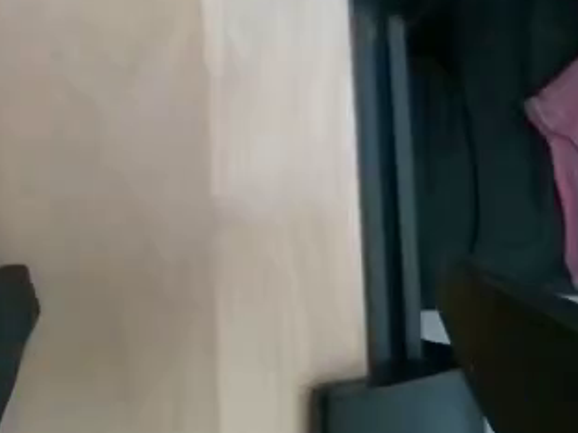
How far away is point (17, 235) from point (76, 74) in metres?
0.031

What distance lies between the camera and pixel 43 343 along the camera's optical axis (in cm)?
10.3

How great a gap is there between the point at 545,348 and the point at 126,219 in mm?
70

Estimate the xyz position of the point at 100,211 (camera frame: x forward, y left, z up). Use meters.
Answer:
(0.107, 0.035, 0.001)

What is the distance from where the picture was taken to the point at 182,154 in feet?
0.382

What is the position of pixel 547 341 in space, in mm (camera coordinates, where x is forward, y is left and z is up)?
(88, -33, -16)

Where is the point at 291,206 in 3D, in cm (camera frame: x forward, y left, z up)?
(13.4, 0.0, 0.2)

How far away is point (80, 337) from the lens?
0.106m

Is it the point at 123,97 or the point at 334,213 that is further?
the point at 334,213

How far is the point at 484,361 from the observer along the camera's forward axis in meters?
0.102

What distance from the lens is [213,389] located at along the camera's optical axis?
0.124m

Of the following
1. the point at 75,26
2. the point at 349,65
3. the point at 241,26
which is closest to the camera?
the point at 75,26

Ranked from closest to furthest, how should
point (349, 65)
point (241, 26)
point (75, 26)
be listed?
point (75, 26), point (241, 26), point (349, 65)

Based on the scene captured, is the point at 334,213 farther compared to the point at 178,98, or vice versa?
the point at 334,213

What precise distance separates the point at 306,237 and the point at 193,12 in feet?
0.180

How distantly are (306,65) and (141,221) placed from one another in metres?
0.052

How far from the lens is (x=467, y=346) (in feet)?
0.348

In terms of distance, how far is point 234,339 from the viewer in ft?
0.416

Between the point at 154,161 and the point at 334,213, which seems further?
the point at 334,213

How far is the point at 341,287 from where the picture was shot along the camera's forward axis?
0.474 feet

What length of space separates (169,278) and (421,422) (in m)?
0.073

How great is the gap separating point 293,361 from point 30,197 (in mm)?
69

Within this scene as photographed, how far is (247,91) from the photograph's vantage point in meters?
0.125
